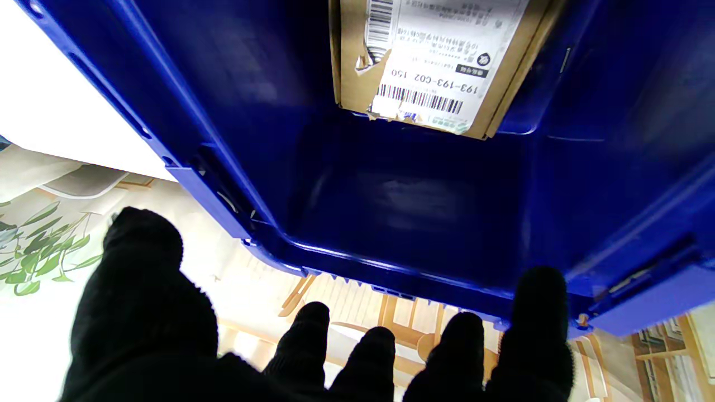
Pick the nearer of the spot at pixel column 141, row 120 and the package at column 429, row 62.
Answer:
the spot at pixel column 141, row 120
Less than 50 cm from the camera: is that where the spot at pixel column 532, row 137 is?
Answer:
yes
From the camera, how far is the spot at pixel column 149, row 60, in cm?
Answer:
10.4 cm
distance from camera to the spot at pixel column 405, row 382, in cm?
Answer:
49.9 cm
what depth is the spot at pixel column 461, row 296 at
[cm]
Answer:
18.4 cm
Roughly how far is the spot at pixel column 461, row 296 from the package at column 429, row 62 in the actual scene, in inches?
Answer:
5.4 in
